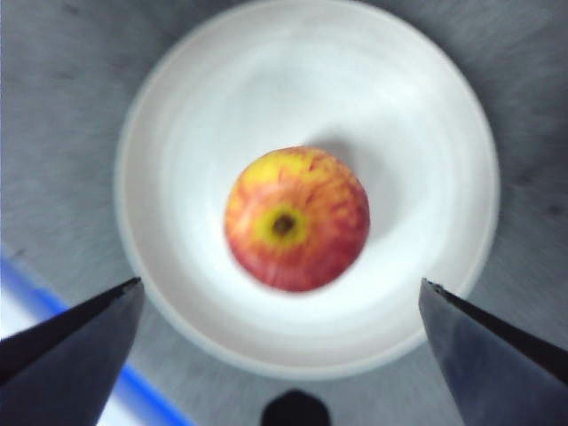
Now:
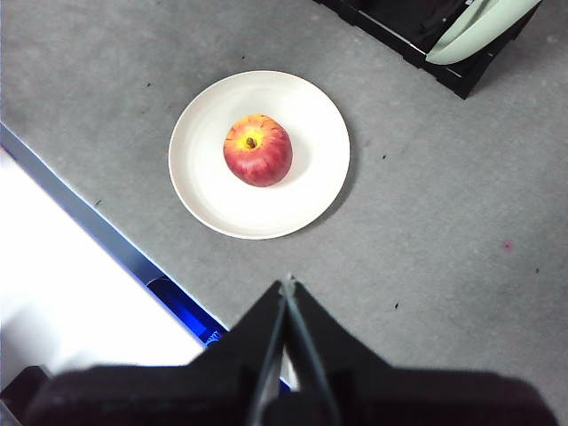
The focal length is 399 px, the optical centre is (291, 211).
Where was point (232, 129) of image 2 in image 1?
[242, 191]
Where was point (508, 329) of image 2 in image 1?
out of view
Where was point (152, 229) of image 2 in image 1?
hidden
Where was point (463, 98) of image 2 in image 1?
out of view
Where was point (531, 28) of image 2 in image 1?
out of view
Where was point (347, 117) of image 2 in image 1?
[492, 112]
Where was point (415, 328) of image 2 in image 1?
out of view
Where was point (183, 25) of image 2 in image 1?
out of view
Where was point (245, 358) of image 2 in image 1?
on the gripper
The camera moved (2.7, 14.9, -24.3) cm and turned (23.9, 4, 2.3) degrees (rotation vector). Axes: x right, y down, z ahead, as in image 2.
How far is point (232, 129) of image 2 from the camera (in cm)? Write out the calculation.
Same point in image 1: (242, 191)
Lens distortion: small
With the camera's turn undone = (242, 191) rotated by (-23.9, -4, -2.3) degrees = (211, 368)
Parallax in y = 368 - 129 = 239 px
Pixels from centre = 368 - 211 = 157 px
Depth = (focal length * move down - pixels from centre * move ahead) / parallax = (399 * 14.9 - 157 * (-24.3)) / 239 = (5945.1 - (-3815.1)) / 239 = 9760.2 / 239 = 40.8 cm
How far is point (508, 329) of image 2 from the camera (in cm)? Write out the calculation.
Same point in image 1: out of view, so can't triangulate
Estimated depth ~ 39.8 cm
